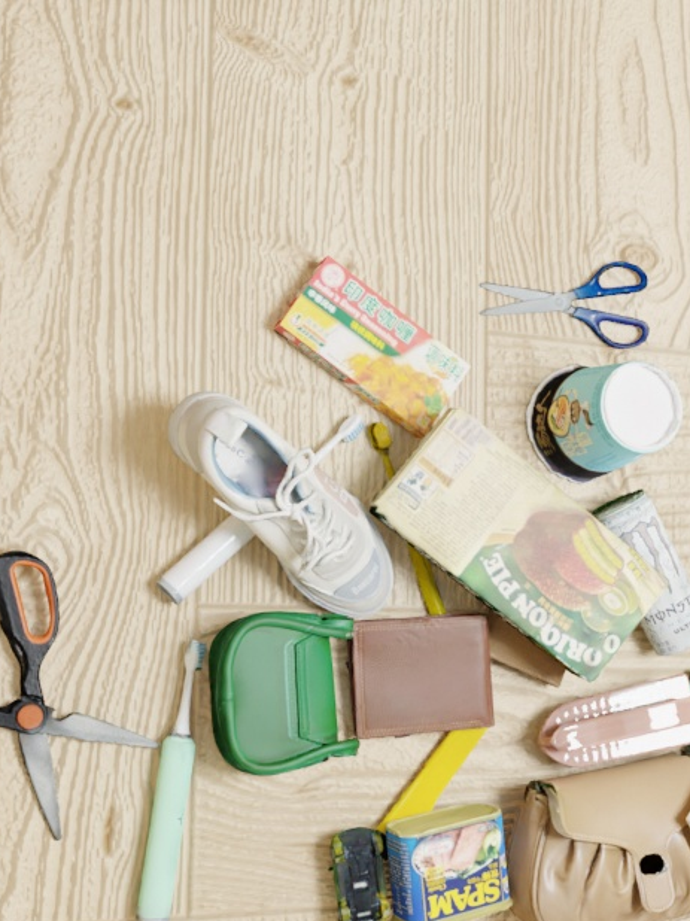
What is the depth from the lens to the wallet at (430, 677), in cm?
115.9
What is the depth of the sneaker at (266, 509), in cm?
108.1
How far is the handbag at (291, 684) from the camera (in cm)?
110.2
